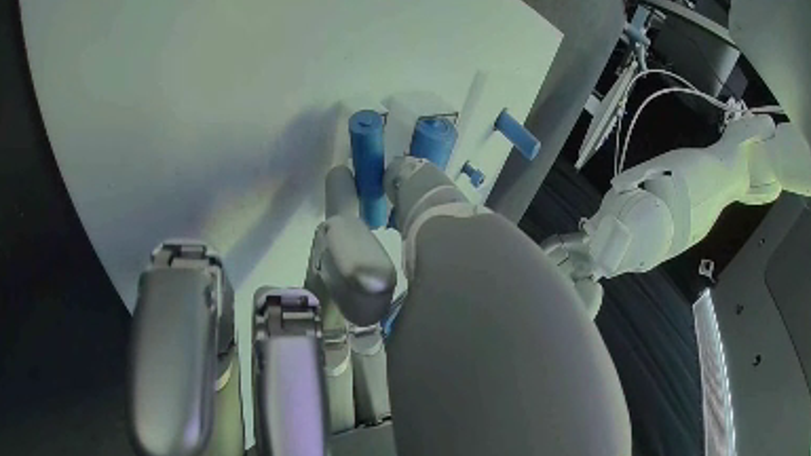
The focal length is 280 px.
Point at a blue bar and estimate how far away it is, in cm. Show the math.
Pixel: (434, 142)
Edges: (413, 129), (453, 149)
Apparent size = sqrt((453 - 413)**2 + (149 - 129)**2) = 45 px
Physical size ~ 2.4 cm
Distance from the camera = focal length * physical size / apparent size = 280 * 2.4 / 45 = 14.9 cm
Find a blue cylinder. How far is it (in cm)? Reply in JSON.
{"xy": [514, 131], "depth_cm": 22.6}
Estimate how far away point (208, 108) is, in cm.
7.9
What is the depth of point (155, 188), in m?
0.079
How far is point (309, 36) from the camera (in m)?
0.091
